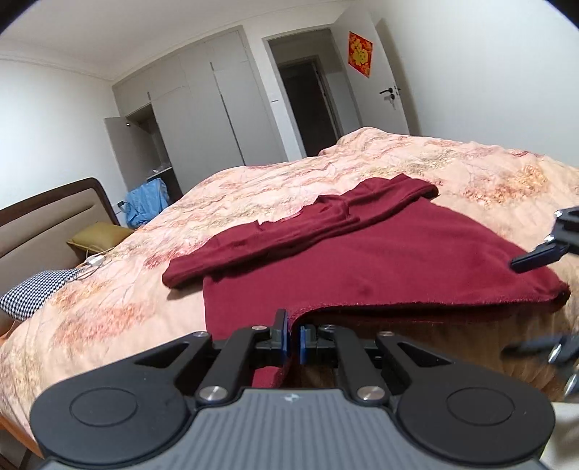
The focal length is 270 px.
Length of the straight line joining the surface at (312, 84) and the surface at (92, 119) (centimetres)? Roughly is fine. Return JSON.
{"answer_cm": 347}
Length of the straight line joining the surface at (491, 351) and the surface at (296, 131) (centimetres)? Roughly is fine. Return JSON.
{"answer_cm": 307}
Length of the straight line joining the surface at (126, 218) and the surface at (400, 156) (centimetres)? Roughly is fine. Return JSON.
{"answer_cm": 264}
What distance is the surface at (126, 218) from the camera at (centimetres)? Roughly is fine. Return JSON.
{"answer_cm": 242}
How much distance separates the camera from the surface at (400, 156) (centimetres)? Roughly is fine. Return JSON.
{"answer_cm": 83}
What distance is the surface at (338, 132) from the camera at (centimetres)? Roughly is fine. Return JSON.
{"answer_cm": 418}
